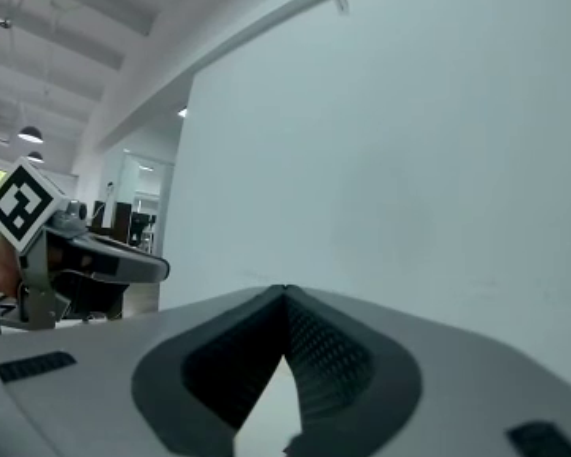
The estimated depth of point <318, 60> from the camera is 27 inches.
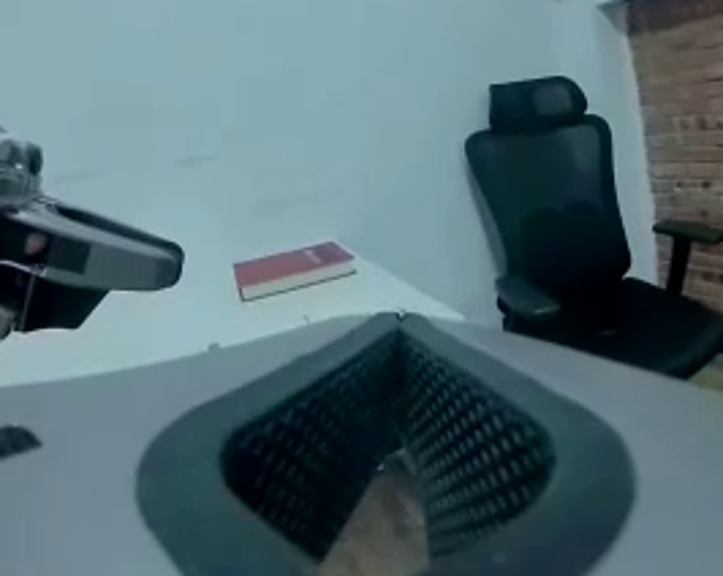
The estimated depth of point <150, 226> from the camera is 39 inches.
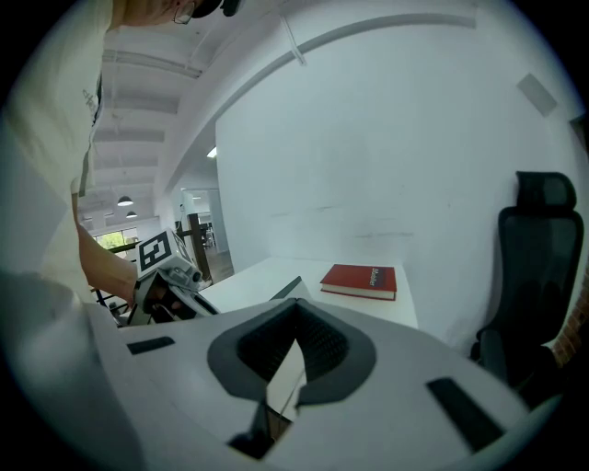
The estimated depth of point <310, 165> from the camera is 27 inches.
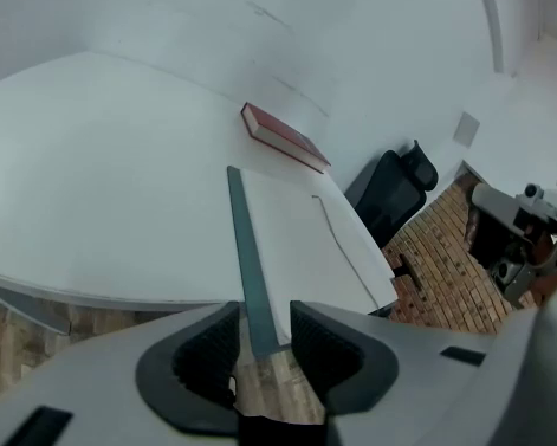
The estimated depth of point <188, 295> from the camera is 4 inches.
